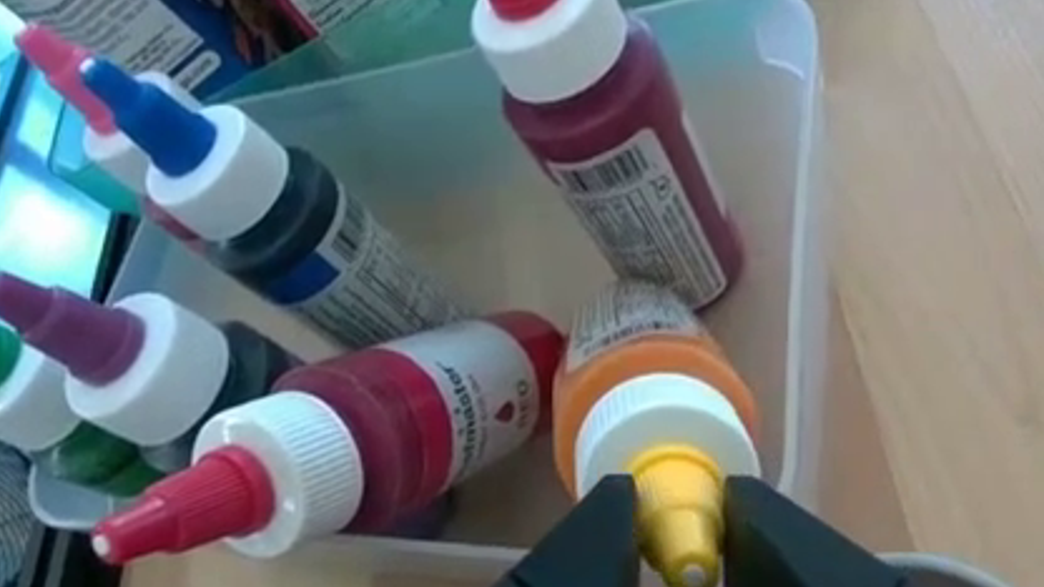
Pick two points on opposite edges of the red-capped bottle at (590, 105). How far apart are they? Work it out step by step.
Real span ≈ 3.1 cm
Endpoints: (521, 136), (667, 71)
Span in pixels = sqrt((667 - 521)^2 + (136 - 71)^2) = 160 px
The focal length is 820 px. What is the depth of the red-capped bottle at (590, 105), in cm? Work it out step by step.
Depth = focal length * real span / span in pixels = 820 * 3.1 / 160 = 15.9 cm
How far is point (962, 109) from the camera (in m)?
0.218
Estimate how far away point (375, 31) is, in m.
0.233
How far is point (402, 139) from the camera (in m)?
0.229
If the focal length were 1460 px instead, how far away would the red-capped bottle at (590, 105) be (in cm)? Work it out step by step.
Depth = focal length * real span / span in pixels = 1460 * 3.1 / 160 = 28.3 cm
